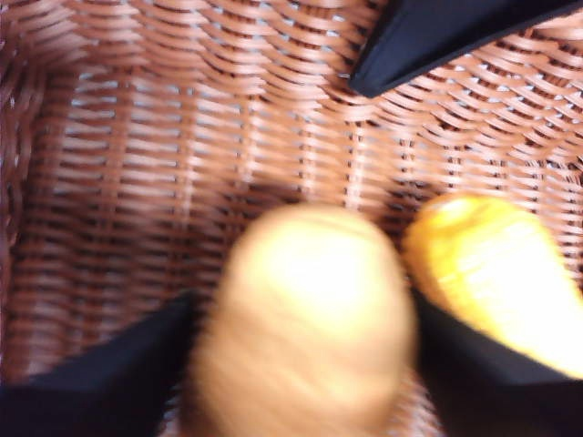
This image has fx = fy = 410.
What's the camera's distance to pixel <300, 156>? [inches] About 6.6 inches.
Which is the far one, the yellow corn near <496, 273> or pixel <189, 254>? Farther: pixel <189, 254>
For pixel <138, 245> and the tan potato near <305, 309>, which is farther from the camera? Pixel <138, 245>, by depth.
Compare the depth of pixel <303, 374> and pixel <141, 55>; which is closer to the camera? Pixel <303, 374>, I think.
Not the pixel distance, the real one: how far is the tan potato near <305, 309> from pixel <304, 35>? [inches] It's about 3.9 inches.
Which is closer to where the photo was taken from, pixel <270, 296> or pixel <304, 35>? Pixel <270, 296>, by the look of it.
